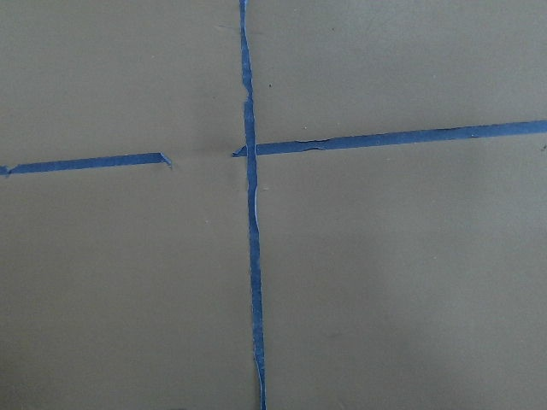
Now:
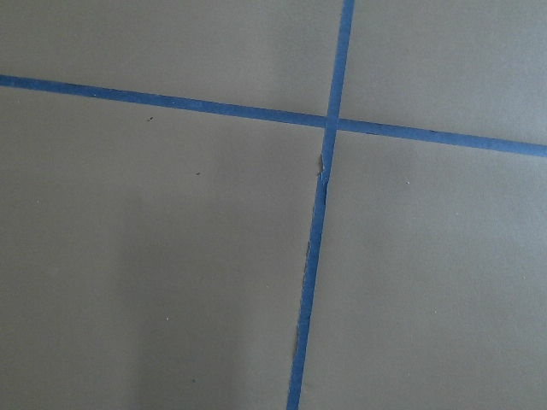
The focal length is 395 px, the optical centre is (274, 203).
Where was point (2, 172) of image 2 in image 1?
[386, 234]
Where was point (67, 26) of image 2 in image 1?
[419, 69]
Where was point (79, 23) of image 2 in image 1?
[433, 63]
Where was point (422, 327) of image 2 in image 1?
out of view
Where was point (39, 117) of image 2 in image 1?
[412, 170]
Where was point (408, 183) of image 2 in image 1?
out of view
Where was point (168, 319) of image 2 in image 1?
out of view
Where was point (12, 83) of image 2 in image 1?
[373, 141]
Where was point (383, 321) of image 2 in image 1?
out of view
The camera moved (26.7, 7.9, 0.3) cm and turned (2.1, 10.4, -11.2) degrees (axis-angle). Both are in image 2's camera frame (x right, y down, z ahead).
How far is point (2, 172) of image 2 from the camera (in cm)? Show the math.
Same point in image 1: (386, 234)
Lens distortion: small
Without the rotation = (386, 234) rotated by (-2.1, -10.4, 11.2) degrees = (303, 261)
Parallax in x = 303 − 2 = 301 px
Pixels from centre = 303 − 274 = 29 px
Depth = (focal length × move right − pixels from centre × move ahead) / parallax = (395 × 26.7 − 29 × 0.3) / 301 = (10546.5 − 8.7) / 301 = 10537.8 / 301 = 35.0 cm
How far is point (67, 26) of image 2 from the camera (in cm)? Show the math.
Same point in image 1: (419, 69)
Lens distortion: small
Without the rotation = (419, 69) rotated by (-2.1, -10.4, 11.2) degrees = (361, 113)
Parallax in x = 361 − 67 = 294 px
Pixels from centre = 361 − 274 = 87 px
Depth = (focal length × move right − pixels from centre × move ahead) / parallax = (395 × 26.7 − 87 × 0.3) / 294 = (10546.5 − 26.1) / 294 = 10520.4 / 294 = 35.8 cm
